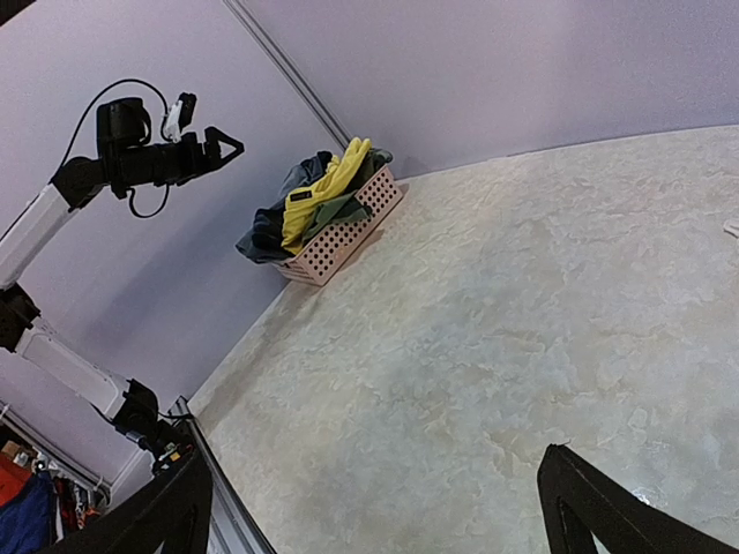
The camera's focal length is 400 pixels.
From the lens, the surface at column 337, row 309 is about 0.65 metres away.
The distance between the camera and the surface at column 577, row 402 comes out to 0.28 metres.
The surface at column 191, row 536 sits 0.08 metres from the camera.
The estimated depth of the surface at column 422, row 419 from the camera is 0.37 metres.
